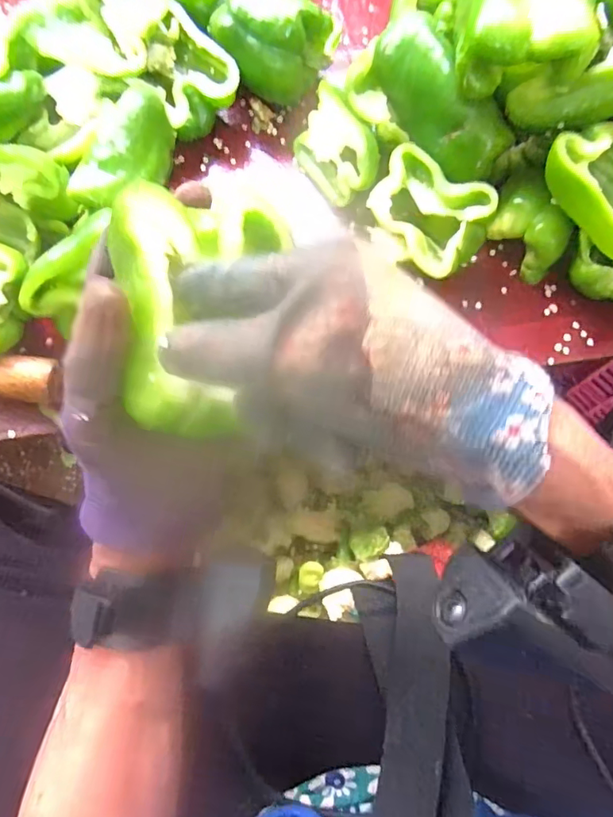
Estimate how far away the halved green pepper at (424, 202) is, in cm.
36.5
